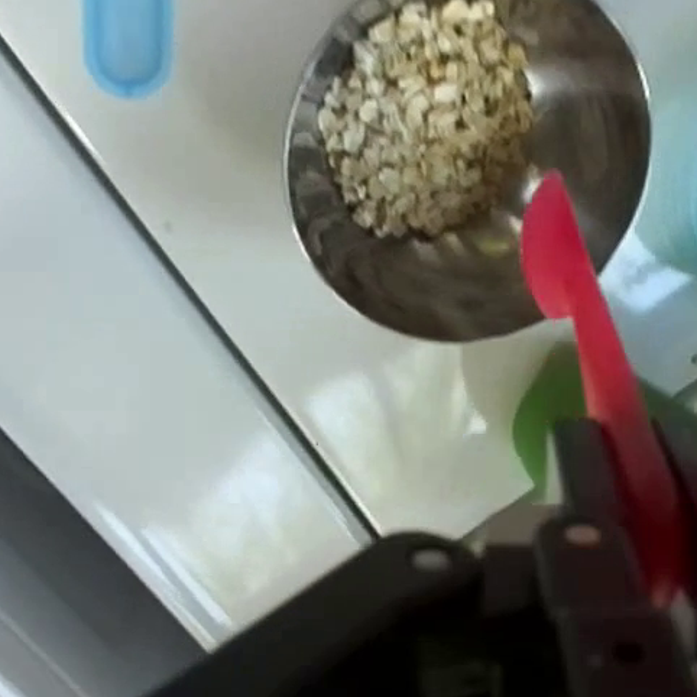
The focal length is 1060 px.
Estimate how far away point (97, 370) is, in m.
0.39
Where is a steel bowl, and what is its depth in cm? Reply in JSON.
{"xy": [438, 287], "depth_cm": 37.4}
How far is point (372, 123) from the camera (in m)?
0.36
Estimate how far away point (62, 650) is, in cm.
48.7
